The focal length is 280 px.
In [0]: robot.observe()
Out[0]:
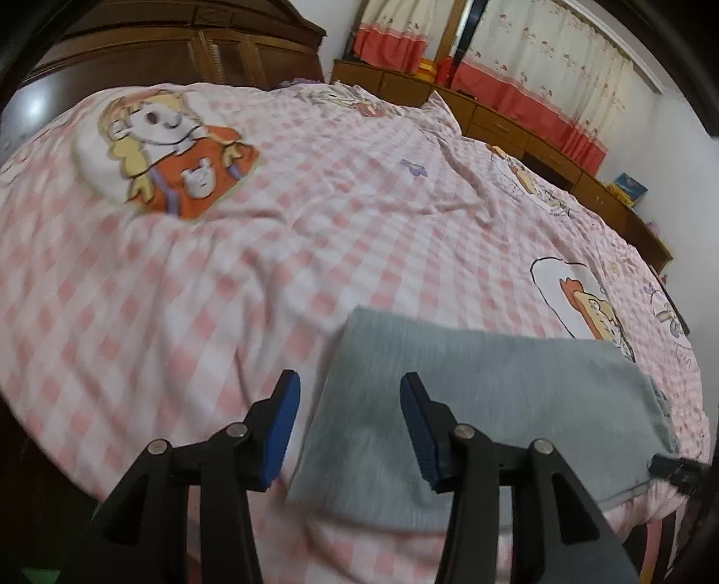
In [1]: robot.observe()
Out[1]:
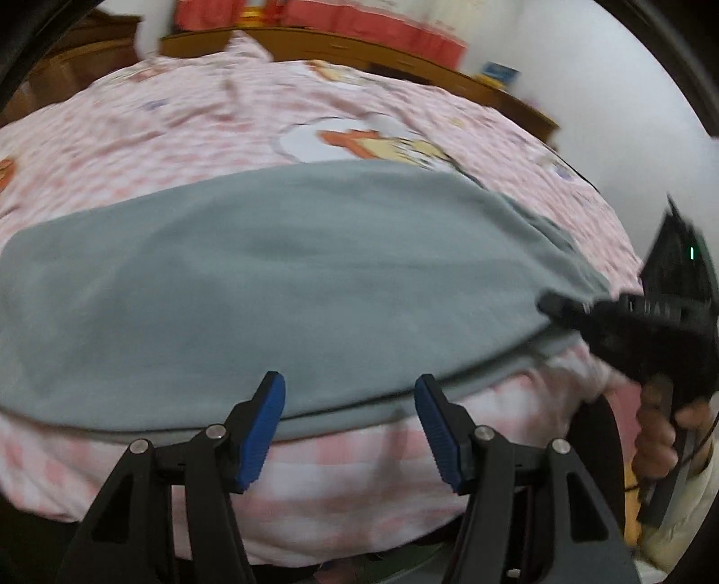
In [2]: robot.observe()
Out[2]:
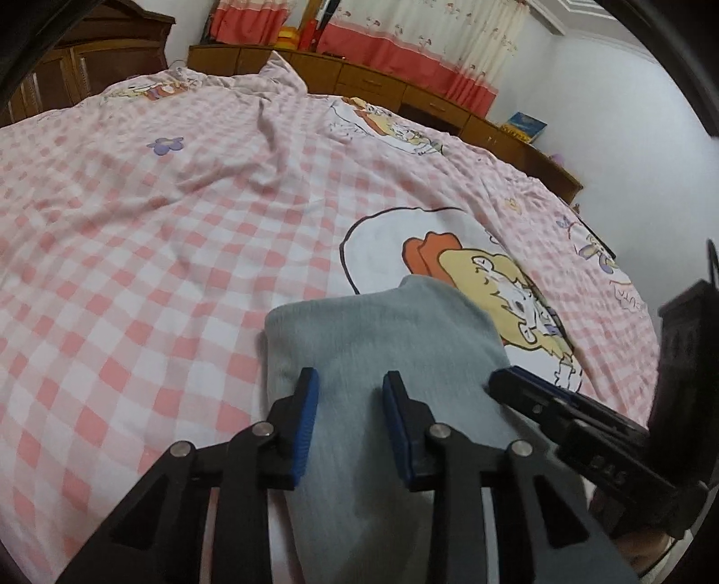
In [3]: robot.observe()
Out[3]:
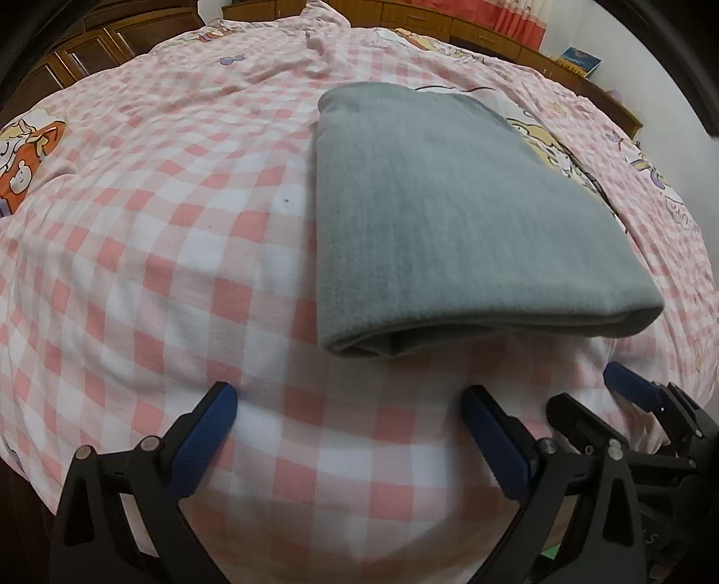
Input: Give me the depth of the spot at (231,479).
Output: The depth is 3.4 in.
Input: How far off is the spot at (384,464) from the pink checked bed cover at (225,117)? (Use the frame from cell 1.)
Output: approx 18.2 in
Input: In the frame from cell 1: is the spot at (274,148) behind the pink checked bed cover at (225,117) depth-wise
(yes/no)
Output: no
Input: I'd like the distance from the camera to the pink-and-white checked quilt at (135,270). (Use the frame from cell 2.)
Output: 6.3 in.
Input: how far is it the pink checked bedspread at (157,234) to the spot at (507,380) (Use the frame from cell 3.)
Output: Estimated: 6.9 in.
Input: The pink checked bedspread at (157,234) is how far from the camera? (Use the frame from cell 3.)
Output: The depth is 4.2 in.
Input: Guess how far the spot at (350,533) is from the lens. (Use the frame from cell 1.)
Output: I'd estimate 4.2 in.
